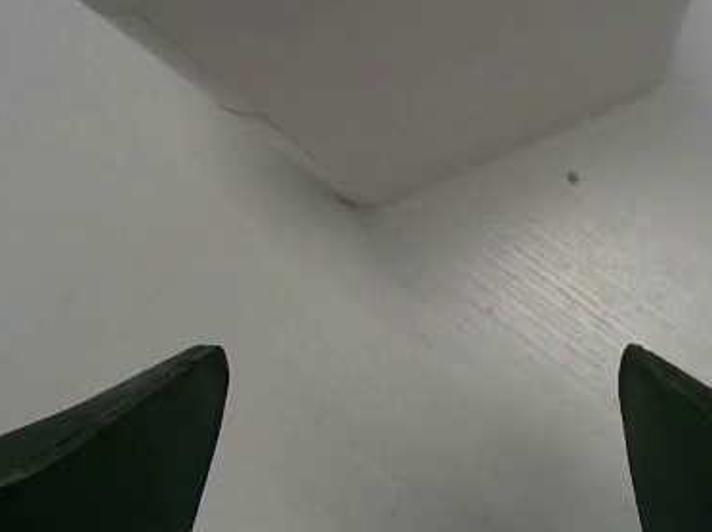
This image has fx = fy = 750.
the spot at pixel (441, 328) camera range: 39.0 cm
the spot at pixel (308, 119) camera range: 28.4 cm
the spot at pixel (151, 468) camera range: 11.9 cm
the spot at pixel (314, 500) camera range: 39.6 cm
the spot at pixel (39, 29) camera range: 48.6 cm
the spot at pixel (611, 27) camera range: 29.5 cm
